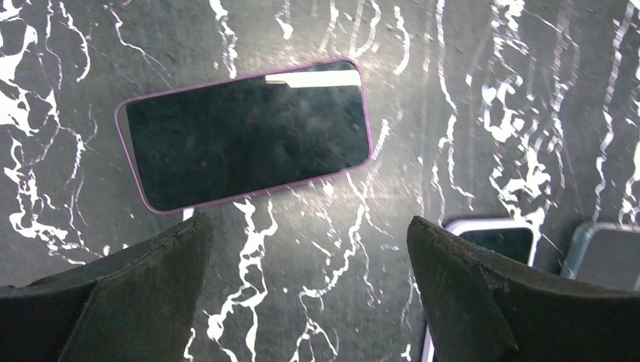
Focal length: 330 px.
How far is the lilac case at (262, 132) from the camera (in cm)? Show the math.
True size ~ 15.0 cm
Edge pixels: (127, 160), (367, 111)
Size in pixels = sqrt((367 - 127)**2 + (160 - 111)**2) = 245 px
Distance from the camera = focal length * true size / size in pixels = 330 * 15.0 / 245 = 20.2 cm
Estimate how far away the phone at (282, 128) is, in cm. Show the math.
True size ~ 14.8 cm
Edge pixels: (128, 160), (366, 112)
Size in pixels = sqrt((366 - 128)**2 + (160 - 112)**2) = 243 px
Distance from the camera = focal length * true size / size in pixels = 330 * 14.8 / 243 = 20.1 cm
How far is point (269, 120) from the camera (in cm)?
19.9
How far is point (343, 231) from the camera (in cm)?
23.5
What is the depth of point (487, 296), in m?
0.081
